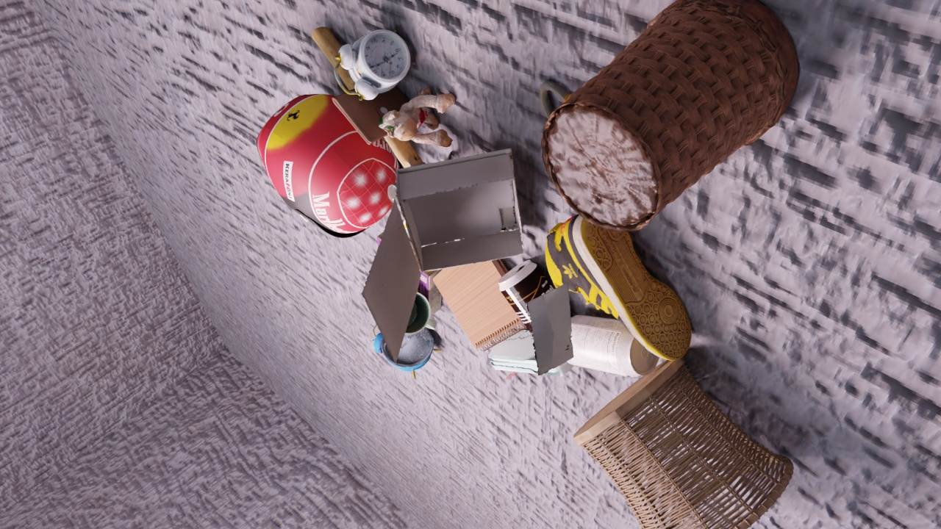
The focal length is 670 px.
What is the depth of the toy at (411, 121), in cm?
97.4
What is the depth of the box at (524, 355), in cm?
117.2
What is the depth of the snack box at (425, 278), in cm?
136.5
